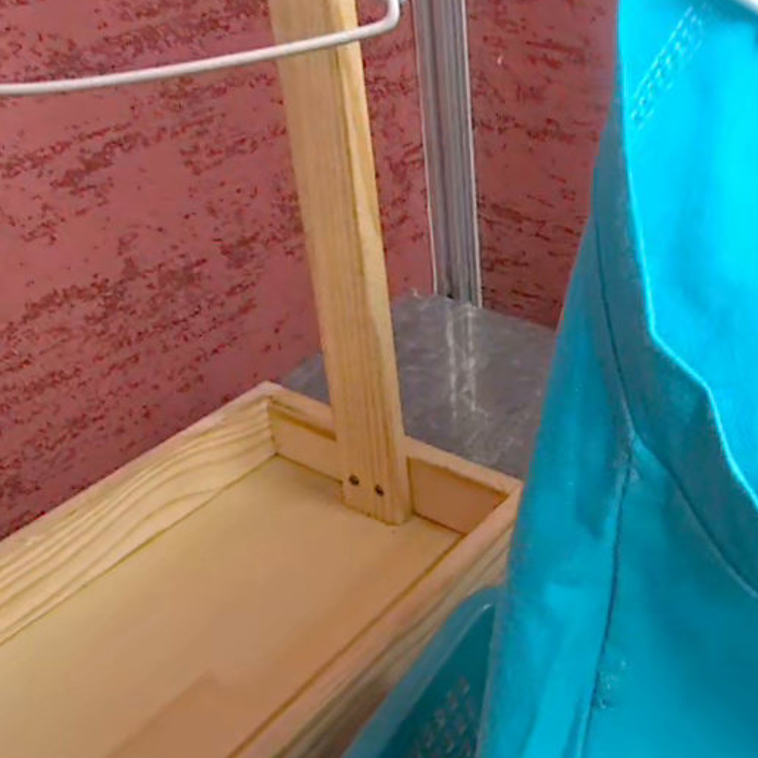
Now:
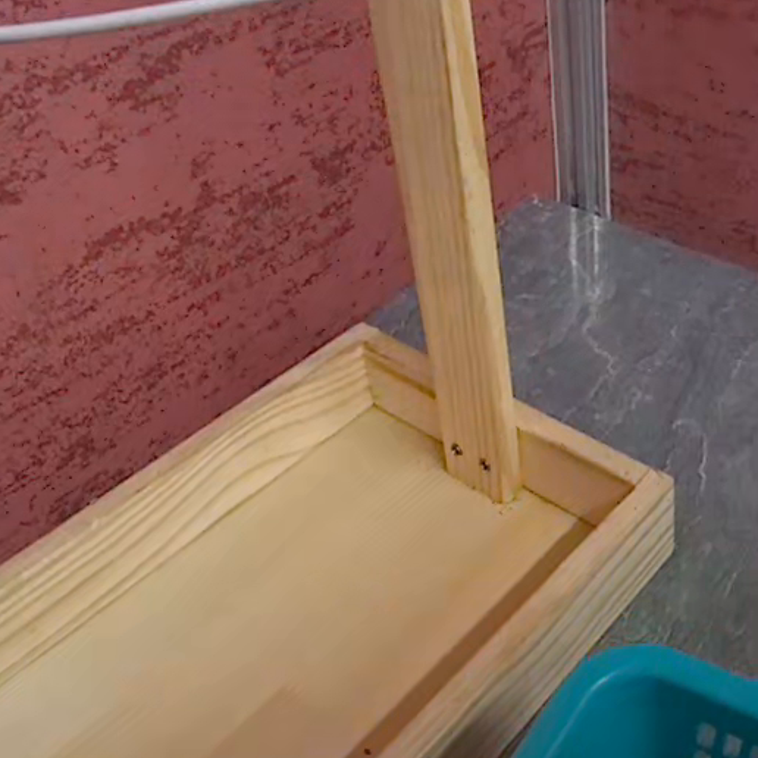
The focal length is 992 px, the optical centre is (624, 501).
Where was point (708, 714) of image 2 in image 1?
hidden
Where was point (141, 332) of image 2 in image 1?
[68, 387]
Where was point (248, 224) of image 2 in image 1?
[165, 297]
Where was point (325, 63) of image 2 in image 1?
[234, 166]
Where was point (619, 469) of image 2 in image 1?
[496, 483]
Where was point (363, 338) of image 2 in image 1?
[268, 393]
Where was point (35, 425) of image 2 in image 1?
out of view
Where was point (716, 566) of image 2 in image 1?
hidden
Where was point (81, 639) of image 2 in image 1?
[13, 647]
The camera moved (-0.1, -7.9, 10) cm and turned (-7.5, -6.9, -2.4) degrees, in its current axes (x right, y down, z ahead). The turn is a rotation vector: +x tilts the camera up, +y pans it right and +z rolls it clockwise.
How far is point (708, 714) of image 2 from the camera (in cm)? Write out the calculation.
In image 1: hidden, so can't triangulate
Depth by eye ~ 37.1 cm
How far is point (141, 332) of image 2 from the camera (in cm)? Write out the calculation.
In image 1: (68, 387)
Lens distortion: small, but non-square pixels can throw off triangulation
Depth by eye ~ 56.6 cm
